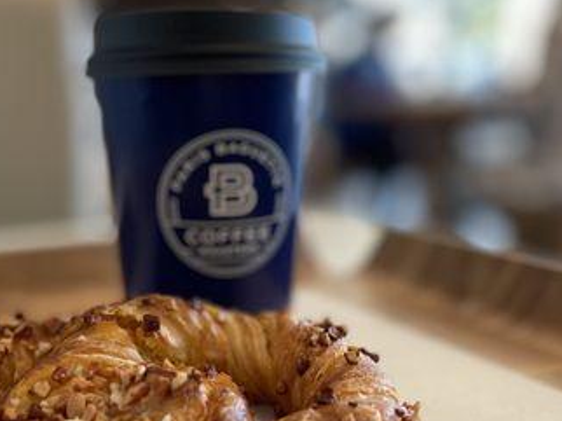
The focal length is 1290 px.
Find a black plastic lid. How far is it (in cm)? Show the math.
Location: (201, 42)
Edge pixels: (95, 44), (316, 42)
Span in pixels = √((316 − 95)² + (44 − 42)²) = 221 px
Real span ≈ 8.1 cm
Distance = focal length × real span ÷ span in pixels = 1290 × 8.1 ÷ 221 = 47.3 cm
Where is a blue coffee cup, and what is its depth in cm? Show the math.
Location: (206, 147)
Edge pixels: (196, 11), (217, 301)
Span in pixels = √((217 − 196)² + (301 − 11)²) = 291 px
Real span ≈ 11.0 cm
Distance = focal length × real span ÷ span in pixels = 1290 × 11.0 ÷ 291 = 48.8 cm
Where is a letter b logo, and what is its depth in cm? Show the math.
Location: (231, 191)
Edge pixels: (229, 163), (233, 217)
Span in pixels = √((233 − 229)² + (217 − 163)²) = 54 px
Real span ≈ 2.0 cm
Distance = focal length × real span ÷ span in pixels = 1290 × 2.0 ÷ 54 = 47.8 cm
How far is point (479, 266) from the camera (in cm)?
56.0
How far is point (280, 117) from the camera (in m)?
0.491
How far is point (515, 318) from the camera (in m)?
0.528
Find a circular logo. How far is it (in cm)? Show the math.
Location: (226, 201)
Edge pixels: (205, 275), (245, 130)
Span in pixels = √((245 − 205)² + (275 − 130)²) = 150 px
Real span ≈ 5.7 cm
Distance = focal length × real span ÷ span in pixels = 1290 × 5.7 ÷ 150 = 49.0 cm
